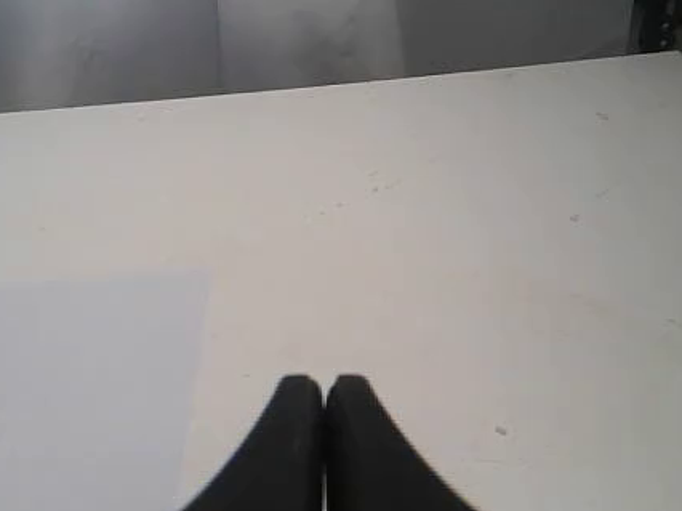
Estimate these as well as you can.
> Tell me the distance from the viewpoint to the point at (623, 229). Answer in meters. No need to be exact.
About 0.47 meters.
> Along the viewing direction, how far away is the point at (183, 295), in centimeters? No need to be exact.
About 44 centimeters.
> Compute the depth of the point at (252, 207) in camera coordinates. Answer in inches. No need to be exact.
About 20 inches.
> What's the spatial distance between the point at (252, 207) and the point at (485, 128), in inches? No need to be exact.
About 7 inches.
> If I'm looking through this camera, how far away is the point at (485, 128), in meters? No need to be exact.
About 0.58 meters.
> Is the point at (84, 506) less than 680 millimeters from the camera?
Yes.
